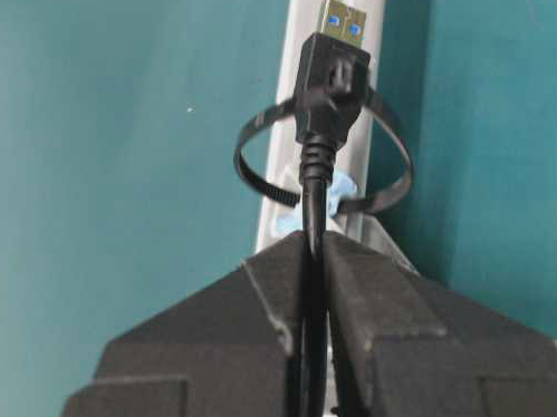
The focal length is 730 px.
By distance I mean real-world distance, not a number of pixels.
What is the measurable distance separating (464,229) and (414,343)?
0.156 metres

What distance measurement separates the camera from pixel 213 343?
0.308 ft

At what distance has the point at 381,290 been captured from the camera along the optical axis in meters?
0.112

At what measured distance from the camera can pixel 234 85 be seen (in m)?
0.253

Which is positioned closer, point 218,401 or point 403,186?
point 218,401

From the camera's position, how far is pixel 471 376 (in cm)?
8.3

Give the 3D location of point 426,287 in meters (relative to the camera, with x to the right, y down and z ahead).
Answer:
(0.024, 0.013, 0.116)

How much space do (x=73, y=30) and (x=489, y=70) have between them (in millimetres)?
147

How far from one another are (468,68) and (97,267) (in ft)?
0.477

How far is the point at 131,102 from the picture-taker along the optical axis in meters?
0.249

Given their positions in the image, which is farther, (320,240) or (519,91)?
(519,91)

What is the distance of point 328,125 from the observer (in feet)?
0.499

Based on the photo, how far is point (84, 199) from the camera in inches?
9.37

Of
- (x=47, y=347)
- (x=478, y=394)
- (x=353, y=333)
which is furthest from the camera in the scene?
(x=47, y=347)

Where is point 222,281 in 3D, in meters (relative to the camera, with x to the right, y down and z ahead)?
(-0.009, 0.012, 0.121)

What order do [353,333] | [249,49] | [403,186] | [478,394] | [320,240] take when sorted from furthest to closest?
[249,49]
[403,186]
[320,240]
[353,333]
[478,394]

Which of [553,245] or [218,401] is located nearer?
[218,401]

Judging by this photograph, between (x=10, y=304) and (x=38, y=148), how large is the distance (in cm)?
5.2

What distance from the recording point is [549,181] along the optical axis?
24.8 cm

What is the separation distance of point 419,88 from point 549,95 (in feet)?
0.154

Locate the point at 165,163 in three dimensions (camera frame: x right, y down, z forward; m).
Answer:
(-0.038, -0.015, 0.243)

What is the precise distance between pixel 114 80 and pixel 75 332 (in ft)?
0.284

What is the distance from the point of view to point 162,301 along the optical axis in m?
0.230
